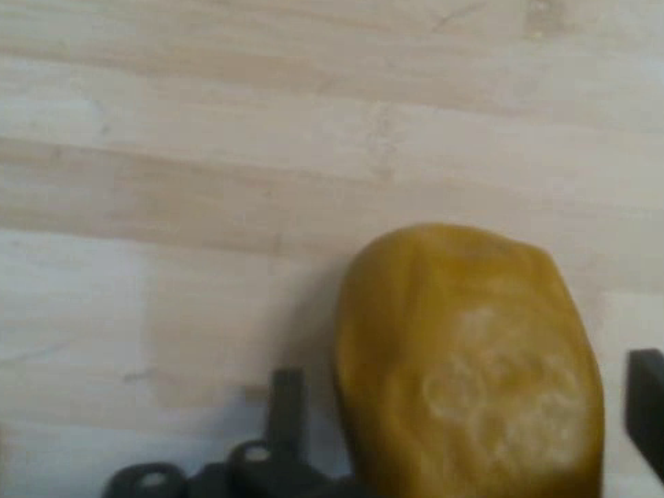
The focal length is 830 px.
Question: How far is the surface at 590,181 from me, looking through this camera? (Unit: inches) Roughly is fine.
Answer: ~10 in.

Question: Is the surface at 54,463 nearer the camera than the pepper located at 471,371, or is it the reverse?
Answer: The pepper located at 471,371.

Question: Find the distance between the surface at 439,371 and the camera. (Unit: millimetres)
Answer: ~170 mm.

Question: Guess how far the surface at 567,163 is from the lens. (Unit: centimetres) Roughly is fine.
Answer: ~24 cm.

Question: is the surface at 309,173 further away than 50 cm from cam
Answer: No.

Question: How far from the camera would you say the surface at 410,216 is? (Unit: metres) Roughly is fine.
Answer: ~0.23 m.

